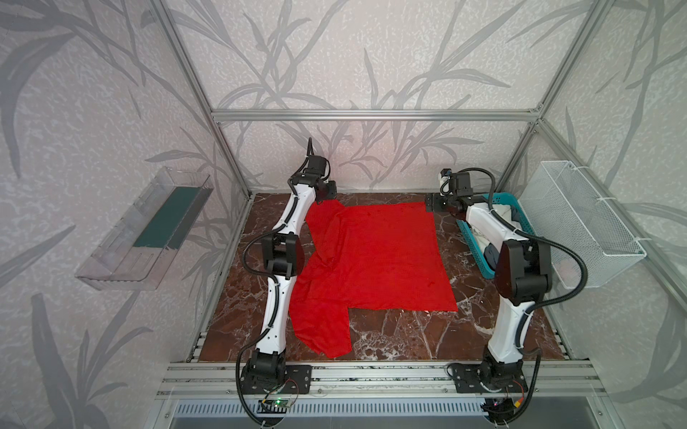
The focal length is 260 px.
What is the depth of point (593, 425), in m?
0.70
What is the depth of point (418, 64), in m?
0.87
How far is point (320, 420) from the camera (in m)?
0.69
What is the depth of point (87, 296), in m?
0.55
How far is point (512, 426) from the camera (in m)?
0.69
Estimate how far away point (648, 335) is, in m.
0.63
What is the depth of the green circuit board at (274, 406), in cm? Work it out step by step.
True size ≈ 8.8 cm
Opposite edges: (257, 406), (290, 406)
Size in the image = 290 - 257 = 33 px
Distance from the camera = focal length · true size / size in the image = 260 · 8.8 / 33 = 69.3 cm
